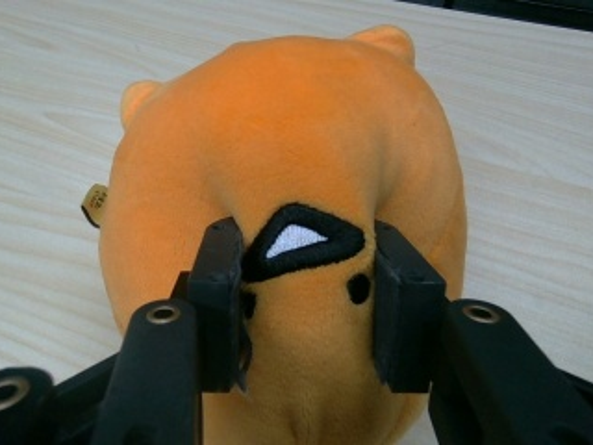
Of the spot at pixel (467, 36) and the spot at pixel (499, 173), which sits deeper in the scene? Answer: The spot at pixel (467, 36).
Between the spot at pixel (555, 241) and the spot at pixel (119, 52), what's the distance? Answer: About 28.9 centimetres.
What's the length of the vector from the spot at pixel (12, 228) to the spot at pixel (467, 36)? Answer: About 30.5 centimetres.
